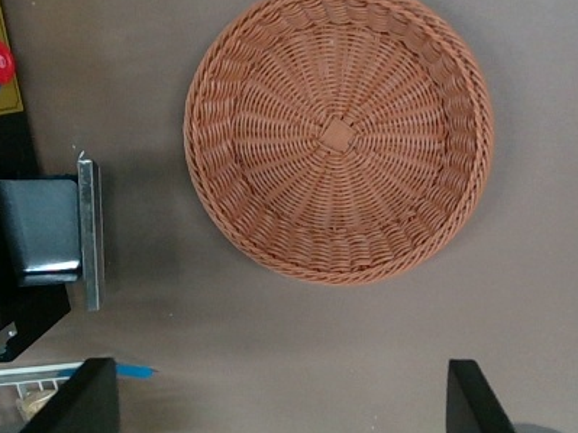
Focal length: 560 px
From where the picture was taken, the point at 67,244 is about 589 mm away.
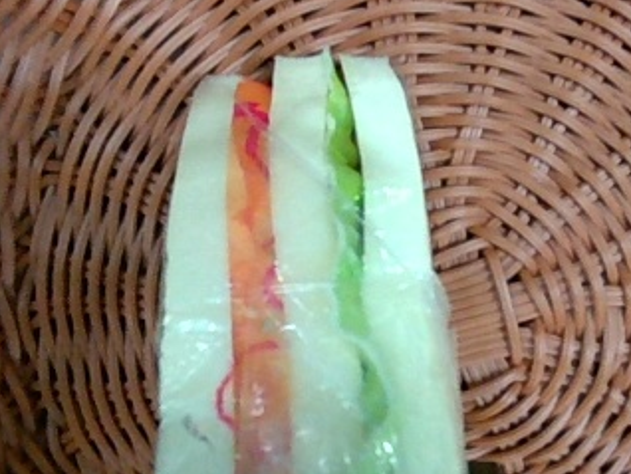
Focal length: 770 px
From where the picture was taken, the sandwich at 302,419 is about 127 mm away.
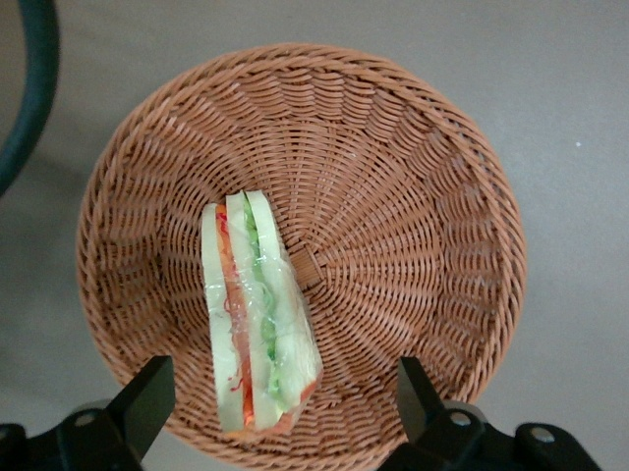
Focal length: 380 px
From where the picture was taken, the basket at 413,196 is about 273 mm away.
